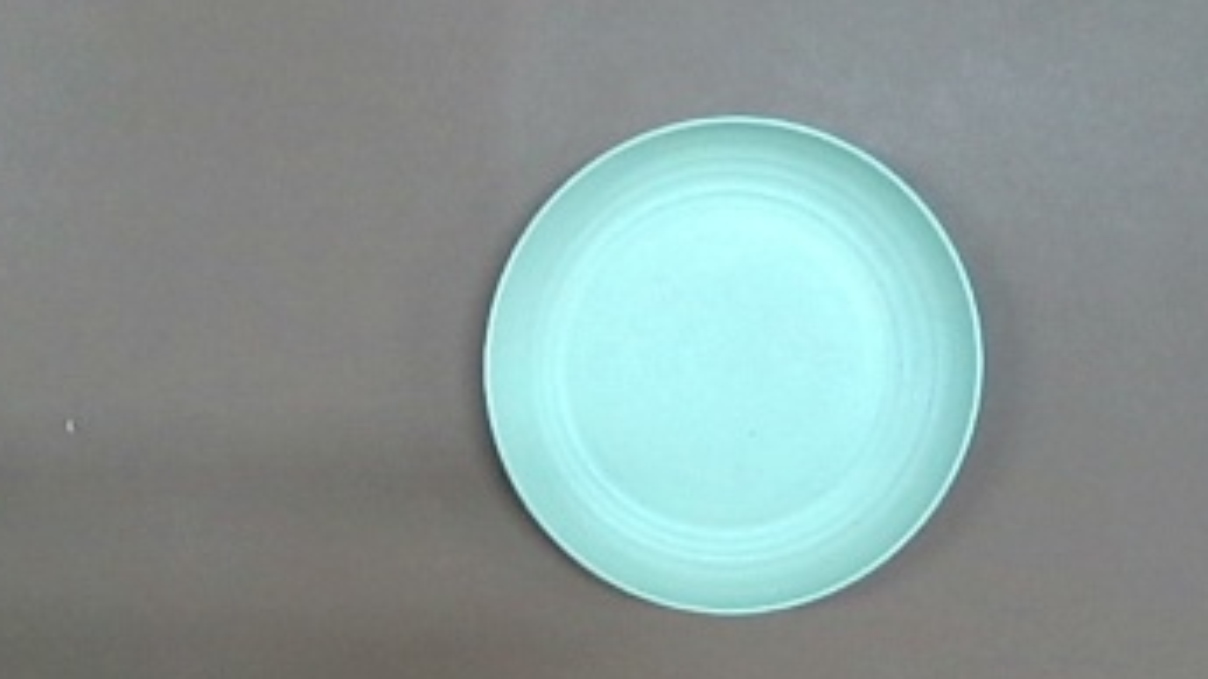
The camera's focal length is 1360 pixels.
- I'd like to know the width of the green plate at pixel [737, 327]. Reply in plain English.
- Probably around 22.3 centimetres.
